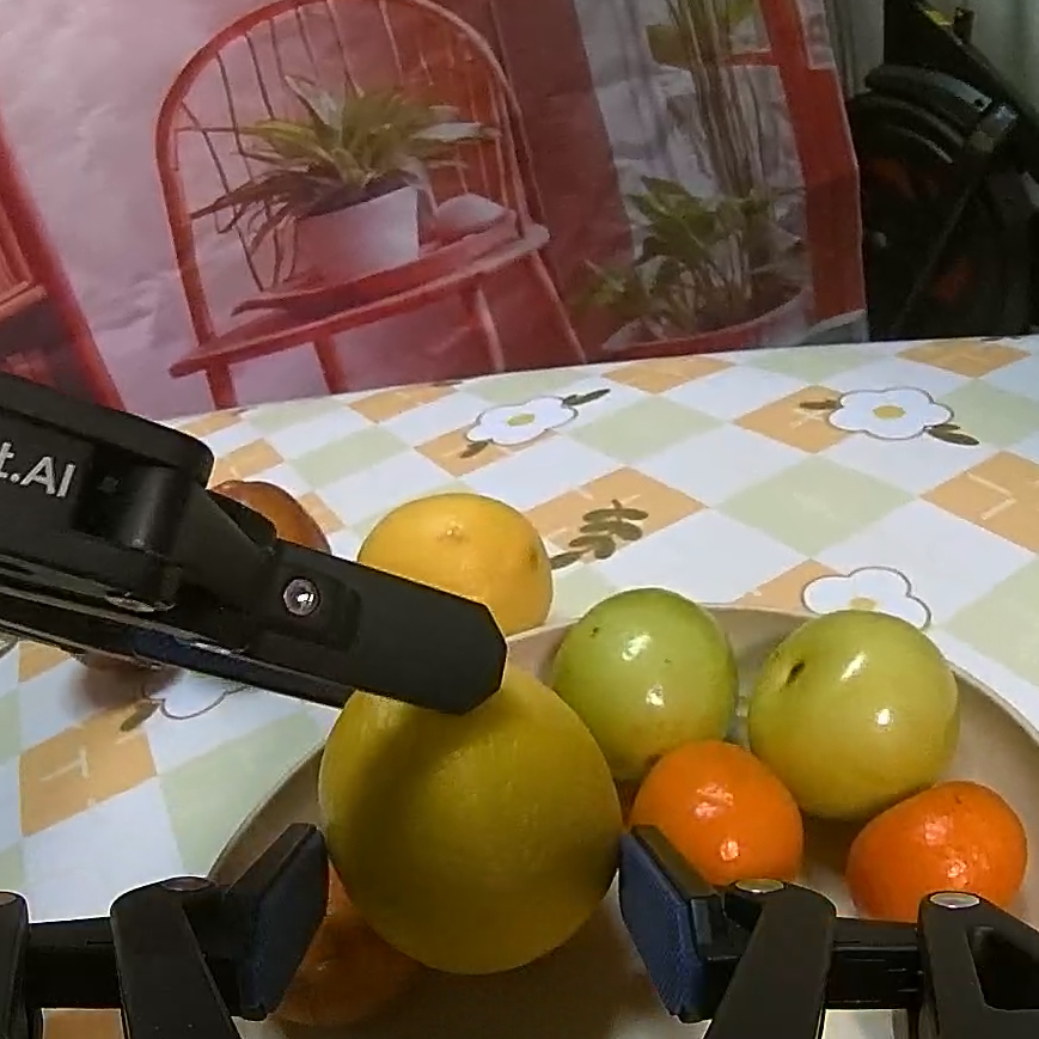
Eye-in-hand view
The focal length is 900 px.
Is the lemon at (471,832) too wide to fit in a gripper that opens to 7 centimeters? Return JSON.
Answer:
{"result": false}
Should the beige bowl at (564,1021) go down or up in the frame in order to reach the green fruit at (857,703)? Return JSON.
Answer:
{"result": "up"}
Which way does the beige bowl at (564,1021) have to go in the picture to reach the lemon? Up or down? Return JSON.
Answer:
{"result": "up"}
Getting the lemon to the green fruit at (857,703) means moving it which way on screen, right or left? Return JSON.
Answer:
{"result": "right"}
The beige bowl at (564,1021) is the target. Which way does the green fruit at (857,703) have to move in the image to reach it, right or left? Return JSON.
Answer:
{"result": "left"}
